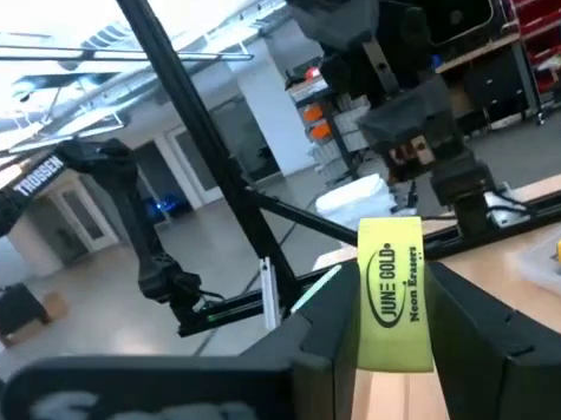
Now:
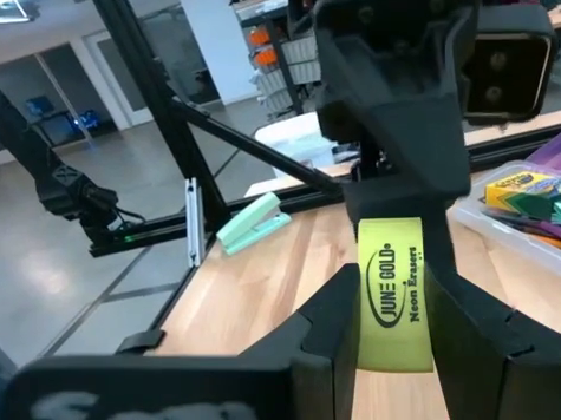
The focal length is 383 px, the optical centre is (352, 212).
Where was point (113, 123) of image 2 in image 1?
[189, 203]
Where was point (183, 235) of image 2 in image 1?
[260, 311]
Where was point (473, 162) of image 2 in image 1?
[538, 217]
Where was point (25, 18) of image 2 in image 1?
[120, 125]
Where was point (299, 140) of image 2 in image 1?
[357, 205]
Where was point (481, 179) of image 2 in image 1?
[550, 235]
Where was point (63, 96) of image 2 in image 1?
[147, 184]
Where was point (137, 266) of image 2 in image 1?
[214, 337]
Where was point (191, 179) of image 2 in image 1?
[265, 259]
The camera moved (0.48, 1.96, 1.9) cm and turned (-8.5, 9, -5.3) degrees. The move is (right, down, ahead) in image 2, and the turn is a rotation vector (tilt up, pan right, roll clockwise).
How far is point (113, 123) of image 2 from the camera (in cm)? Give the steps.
In image 1: (189, 203)
Lens distortion: small
With the camera's turn undone = (189, 203) rotated by (8.5, -9, 5.3) degrees = (113, 122)
Parallax in y = 122 - 123 = -1 px, too small to triangulate
Depth by eye ~ 523.9 cm
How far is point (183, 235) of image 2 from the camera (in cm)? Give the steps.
In image 1: (260, 311)
Lens distortion: small
With the camera's turn undone = (260, 311) rotated by (8.5, -9, 5.3) degrees = (190, 244)
Parallax in y = 244 - 235 = 9 px, too small to triangulate
Depth by eye ~ 70.7 cm
